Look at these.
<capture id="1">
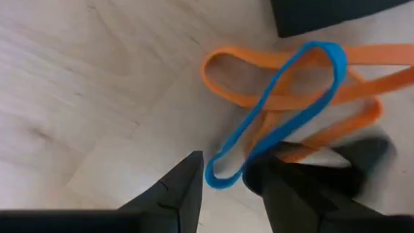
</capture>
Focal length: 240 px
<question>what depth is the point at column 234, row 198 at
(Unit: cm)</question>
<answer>13.0</answer>
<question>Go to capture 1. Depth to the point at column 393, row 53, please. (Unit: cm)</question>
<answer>7.0</answer>
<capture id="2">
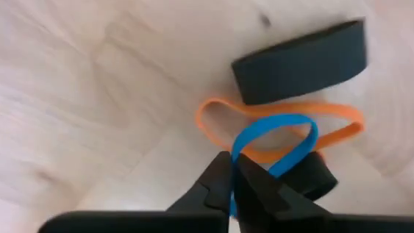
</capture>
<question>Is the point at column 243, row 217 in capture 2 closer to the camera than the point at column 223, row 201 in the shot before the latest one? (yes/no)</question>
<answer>yes</answer>
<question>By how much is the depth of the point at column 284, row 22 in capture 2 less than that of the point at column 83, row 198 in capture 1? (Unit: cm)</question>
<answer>2.7</answer>
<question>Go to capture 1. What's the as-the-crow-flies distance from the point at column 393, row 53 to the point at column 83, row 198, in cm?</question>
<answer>14.8</answer>
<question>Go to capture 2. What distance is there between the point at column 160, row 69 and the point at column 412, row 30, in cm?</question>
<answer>11.5</answer>
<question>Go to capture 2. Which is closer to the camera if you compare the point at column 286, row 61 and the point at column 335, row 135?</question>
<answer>point at column 286, row 61</answer>
